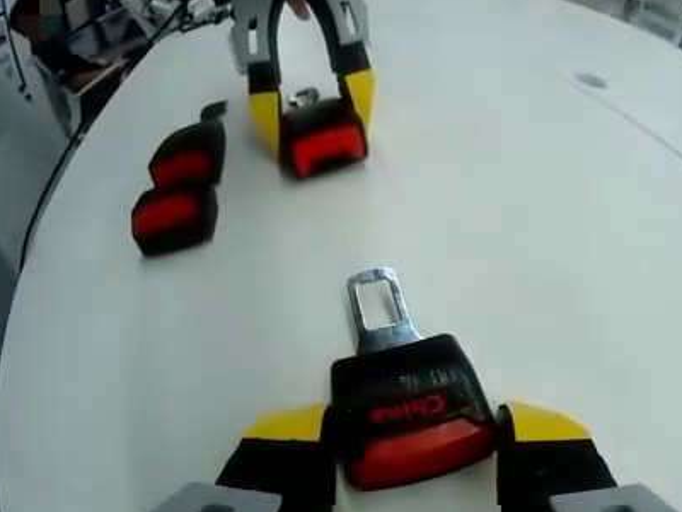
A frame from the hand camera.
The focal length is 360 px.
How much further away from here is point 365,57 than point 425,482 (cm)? 12
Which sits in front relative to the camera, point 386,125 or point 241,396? point 241,396
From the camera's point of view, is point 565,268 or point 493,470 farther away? point 565,268
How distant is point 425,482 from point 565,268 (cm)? 13
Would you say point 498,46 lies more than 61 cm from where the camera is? no
